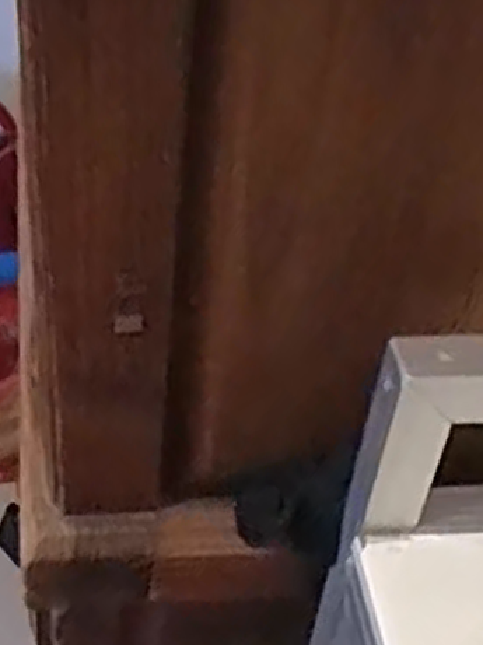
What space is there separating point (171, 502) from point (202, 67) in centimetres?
22.3

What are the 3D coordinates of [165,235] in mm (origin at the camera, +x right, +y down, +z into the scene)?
(-30, -33, 405)

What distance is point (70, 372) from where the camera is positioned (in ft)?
1.46

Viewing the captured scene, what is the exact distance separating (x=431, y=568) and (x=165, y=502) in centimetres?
13.5

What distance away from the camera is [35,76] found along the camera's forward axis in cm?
36.8

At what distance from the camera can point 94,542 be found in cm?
49.2

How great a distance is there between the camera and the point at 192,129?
0.38m

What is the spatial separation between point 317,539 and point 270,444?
0.166ft

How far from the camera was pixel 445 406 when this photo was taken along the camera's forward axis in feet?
1.33

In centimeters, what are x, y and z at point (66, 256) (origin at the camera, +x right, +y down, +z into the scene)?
(-7.0, -2.6, 41.5)

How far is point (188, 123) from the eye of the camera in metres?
0.38

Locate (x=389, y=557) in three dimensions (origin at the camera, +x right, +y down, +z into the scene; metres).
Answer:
(0.063, 0.100, 0.438)

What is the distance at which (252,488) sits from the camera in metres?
0.50

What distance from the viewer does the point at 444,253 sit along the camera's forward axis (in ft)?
1.43

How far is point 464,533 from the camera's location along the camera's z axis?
452 mm

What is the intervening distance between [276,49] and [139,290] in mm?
105

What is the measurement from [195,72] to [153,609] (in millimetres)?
300
